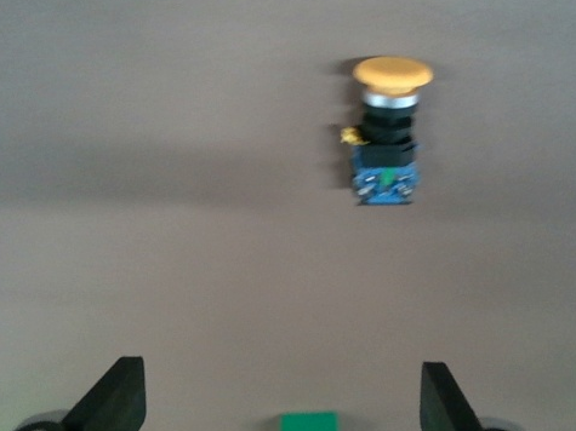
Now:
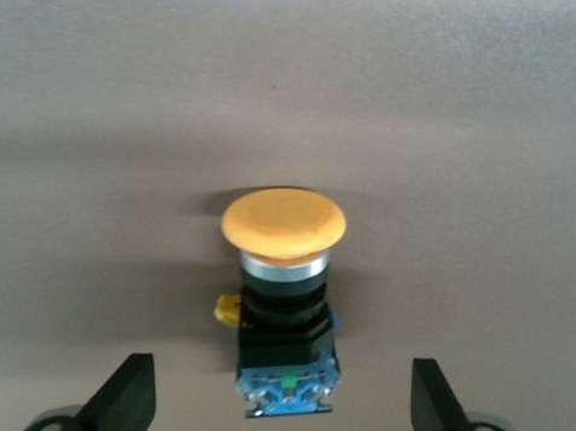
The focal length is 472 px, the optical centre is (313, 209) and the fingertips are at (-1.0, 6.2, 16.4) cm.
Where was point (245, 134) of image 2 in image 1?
[371, 19]
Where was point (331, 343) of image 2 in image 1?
[415, 158]
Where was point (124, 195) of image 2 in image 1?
[287, 58]
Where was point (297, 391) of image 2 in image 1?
[390, 188]
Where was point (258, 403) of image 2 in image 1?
[365, 196]
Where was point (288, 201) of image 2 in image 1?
[393, 62]
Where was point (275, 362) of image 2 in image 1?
[380, 164]
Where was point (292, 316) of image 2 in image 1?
[392, 134]
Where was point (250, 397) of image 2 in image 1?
[360, 192]
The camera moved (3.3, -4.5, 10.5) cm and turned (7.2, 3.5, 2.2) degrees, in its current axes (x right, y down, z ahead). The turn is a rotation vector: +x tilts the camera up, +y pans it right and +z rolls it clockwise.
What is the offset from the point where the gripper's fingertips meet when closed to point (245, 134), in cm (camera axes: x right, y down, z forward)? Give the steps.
Match in image 1: (371, 19)
Lens distortion: small
Without the rotation = (371, 19) rotated by (-7.2, -3.5, -2.2) degrees = (334, 84)
Parallax in x = 334 − 245 = 89 px
Pixels from centre = 334 − 313 = 21 px
Depth = (focal length × move right − pixels from centre × move ahead) / parallax = (472 × 3.3 − 21 × 10.5) / 89 = (1557.6 − 220.5) / 89 = 1337.1 / 89 = 15.0 cm
Right of the camera = (x − centre x) × depth / focal length = (245 − 313) × 15.0 / 472 = -2.2 cm
Down from the camera = (y − centre y) × depth / focal length = (134 − 209) × 15.0 / 472 = -2.4 cm
Offset = (right, down, depth) − fingertips = (-2.2, -2.4, 15.0) − (-1.0, 6.2, 16.4) = (-1.2, -8.6, -1.4) cm
Is that point where the fingertips would close? no
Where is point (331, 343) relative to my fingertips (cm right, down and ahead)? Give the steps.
Match in image 1: (415, 158)
Lens distortion: small
Without the rotation = (415, 158) rotated by (-7.2, -3.5, -2.2) degrees = (384, 214)
Parallax in y = 214 − 343 = -129 px
Pixels from centre = 214 − 209 = 5 px
Depth = (focal length × move down − pixels from centre × move ahead) / parallax = (472 × (-4.5) − 5 × 10.5) / (-129) = (-2124 − 52.5) / (-129) = -2176.5 / (-129) = 16.9 cm
Right of the camera = (x − centre x) × depth / focal length = (331 − 313) × 16.9 / 472 = 0.6 cm
Down from the camera = (y − centre y) × depth / focal length = (343 − 209) × 16.9 / 472 = 4.8 cm
Offset = (right, down, depth) − fingertips = (0.6, 4.8, 16.9) − (-1.0, 6.2, 16.4) = (1.6, -1.4, 0.5) cm
Is that point where the fingertips would close? maybe
